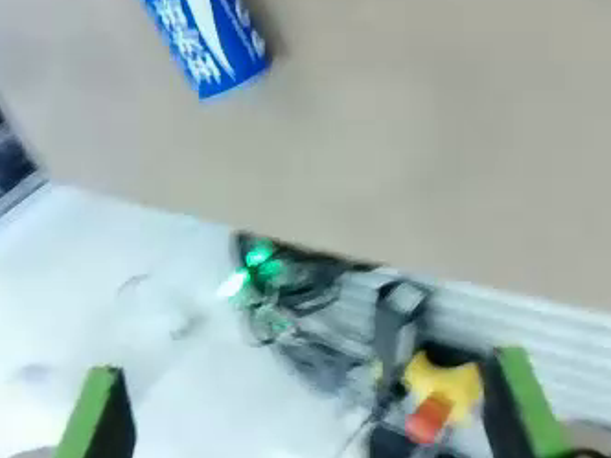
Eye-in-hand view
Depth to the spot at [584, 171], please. 31.1 cm.
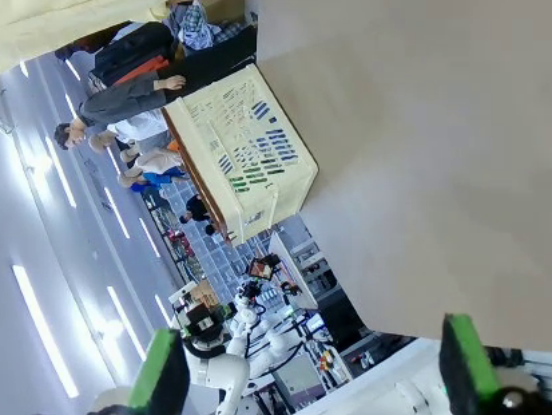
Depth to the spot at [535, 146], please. 32.5 cm.
